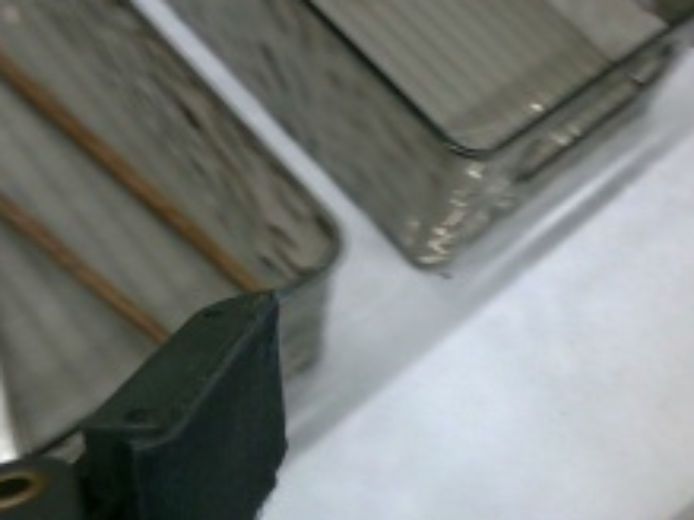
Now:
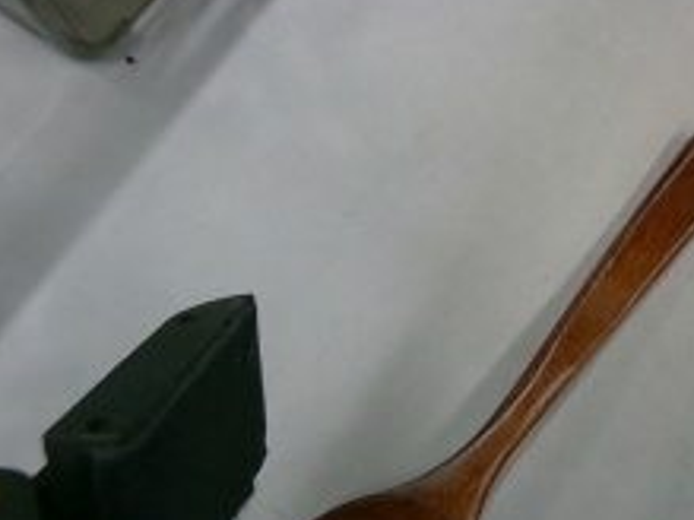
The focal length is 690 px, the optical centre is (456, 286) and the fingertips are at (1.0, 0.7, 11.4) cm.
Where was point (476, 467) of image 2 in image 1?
out of view
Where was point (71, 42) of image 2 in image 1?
[420, 258]
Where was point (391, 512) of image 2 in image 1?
out of view
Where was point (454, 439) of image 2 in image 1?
out of view
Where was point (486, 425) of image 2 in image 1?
out of view
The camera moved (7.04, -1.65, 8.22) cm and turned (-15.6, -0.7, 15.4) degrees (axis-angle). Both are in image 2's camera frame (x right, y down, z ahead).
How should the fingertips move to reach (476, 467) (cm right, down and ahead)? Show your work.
Same point in image 1: out of view, so can't triangulate
Estimated depth ≈ 15.2 cm
Right of the camera = (x - centre x) · depth / focal length = (476 - 456) · 15.2 / 690 = 0.4 cm
Down from the camera = (y - centre y) · depth / focal length = (467 - 286) · 15.2 / 690 = 4.0 cm
From the fingertips = (right, down, depth) - fingertips = (0.4, 4.0, 15.2) - (1.0, 0.7, 11.4) = (-0.6, 3.3, 3.8) cm
Between the fingers? no
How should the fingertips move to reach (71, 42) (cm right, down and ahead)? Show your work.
Same point in image 1: (420, 258)
Lens distortion: small
With the camera's turn undone = (420, 258) rotated by (15.6, 0.7, -15.4) degrees = (394, 76)
Disparity in x = 394 - 71 = 323 px
Pixels from centre = 394 - 456 = -62 px
Depth = (focal length · move right - pixels from centre · move ahead) / disparity = (690 · 7.04 - (-62) · 8.22) / 323 = (4857.6 - (-509.64)) / 323 = 5367.24 / 323 = 16.6 cm
Right of the camera = (x - centre x) · depth / focal length = (71 - 456) · 16.6 / 690 = -9.3 cm
Down from the camera = (y - centre y) · depth / focal length = (42 - 286) · 16.6 / 690 = -5.9 cm
From the fingertips = (right, down, depth) - fingertips = (-9.3, -5.9, 16.6) - (1.0, 0.7, 11.4) = (-10.3, -6.6, 5.2) cm
Between the fingers? no
